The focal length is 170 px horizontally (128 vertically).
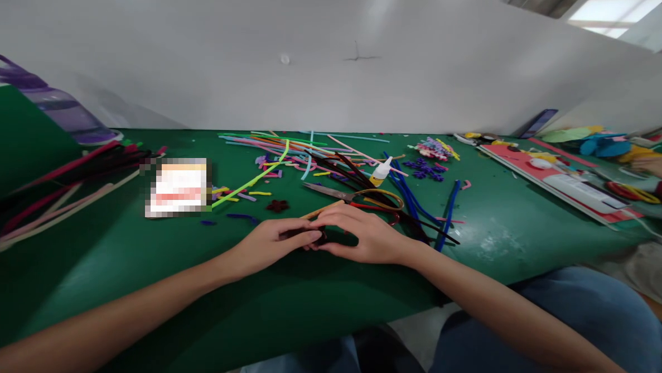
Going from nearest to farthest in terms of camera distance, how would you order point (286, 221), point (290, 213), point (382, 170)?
point (286, 221) < point (290, 213) < point (382, 170)

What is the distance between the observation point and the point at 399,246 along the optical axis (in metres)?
0.206

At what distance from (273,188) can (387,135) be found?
48.1 cm

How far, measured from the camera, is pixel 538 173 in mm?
520

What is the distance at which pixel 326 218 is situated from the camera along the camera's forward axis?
208 mm

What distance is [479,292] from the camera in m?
0.202

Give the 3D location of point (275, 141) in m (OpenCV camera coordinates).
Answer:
(-0.144, -0.157, 0.454)

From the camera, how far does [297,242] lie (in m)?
0.208

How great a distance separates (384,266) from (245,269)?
184 mm

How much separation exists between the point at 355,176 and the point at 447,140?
52.0cm

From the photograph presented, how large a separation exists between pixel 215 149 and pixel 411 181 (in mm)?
479

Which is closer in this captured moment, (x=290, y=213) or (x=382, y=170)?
(x=290, y=213)

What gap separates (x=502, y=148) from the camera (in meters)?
0.610

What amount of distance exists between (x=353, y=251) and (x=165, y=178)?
0.355m

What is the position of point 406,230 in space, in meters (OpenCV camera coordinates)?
(0.136, 0.103, 0.308)

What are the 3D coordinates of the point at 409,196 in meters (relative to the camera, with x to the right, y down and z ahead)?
(0.169, 0.029, 0.368)

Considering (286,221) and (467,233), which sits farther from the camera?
(467,233)

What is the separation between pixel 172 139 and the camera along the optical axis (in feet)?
1.435

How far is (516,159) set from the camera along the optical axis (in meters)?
0.563

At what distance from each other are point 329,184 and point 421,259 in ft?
0.745

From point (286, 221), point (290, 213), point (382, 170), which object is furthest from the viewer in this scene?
point (382, 170)

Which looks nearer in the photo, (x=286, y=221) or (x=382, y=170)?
(x=286, y=221)

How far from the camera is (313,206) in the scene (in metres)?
0.317
